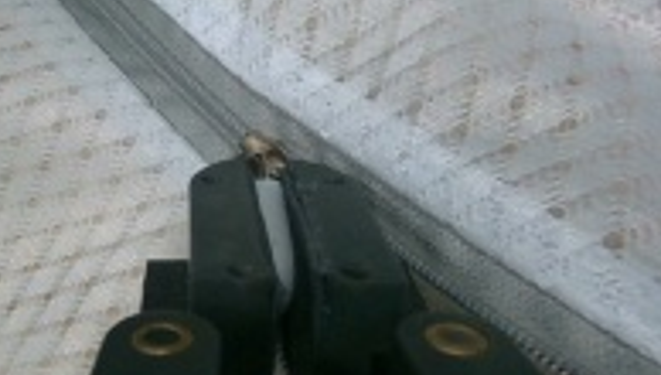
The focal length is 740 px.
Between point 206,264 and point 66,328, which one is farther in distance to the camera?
point 66,328

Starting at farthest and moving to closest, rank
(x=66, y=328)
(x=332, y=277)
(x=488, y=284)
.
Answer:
(x=66, y=328), (x=488, y=284), (x=332, y=277)

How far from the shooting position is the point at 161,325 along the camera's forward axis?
6.7 centimetres

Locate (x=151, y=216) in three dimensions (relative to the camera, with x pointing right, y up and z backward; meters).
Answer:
(-0.030, -0.005, -0.120)

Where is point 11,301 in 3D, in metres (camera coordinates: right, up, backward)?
(-0.055, -0.020, -0.121)

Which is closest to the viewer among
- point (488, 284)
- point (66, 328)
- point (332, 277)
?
point (332, 277)

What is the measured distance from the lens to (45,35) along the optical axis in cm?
13.0

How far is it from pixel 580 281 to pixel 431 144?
0.029m

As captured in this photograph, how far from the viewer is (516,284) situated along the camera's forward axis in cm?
9.6

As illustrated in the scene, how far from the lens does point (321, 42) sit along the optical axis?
0.394 feet

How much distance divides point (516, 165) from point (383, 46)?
0.089 ft

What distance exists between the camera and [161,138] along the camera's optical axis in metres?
0.122

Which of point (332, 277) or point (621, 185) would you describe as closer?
point (332, 277)

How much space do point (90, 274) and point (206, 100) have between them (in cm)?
3.5

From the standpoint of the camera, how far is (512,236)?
99 mm

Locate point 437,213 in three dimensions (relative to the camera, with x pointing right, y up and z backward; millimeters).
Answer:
(13, -3, -99)

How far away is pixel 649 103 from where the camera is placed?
0.111m

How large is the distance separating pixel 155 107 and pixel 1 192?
1.25 inches

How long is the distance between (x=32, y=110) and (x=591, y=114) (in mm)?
91

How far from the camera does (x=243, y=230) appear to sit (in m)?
0.079

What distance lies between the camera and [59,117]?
0.413ft

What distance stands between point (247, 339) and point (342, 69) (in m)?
0.059
